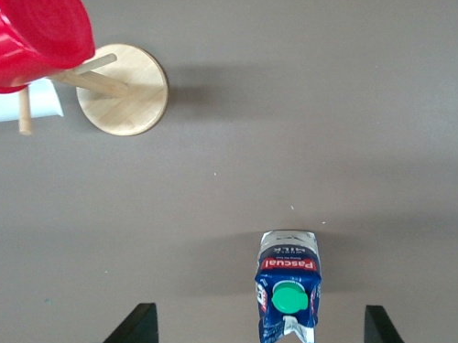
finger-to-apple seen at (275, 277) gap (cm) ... No apple visible.
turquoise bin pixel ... No turquoise bin in this image.
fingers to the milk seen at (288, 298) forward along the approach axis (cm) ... 18.1
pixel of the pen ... Not in this picture.
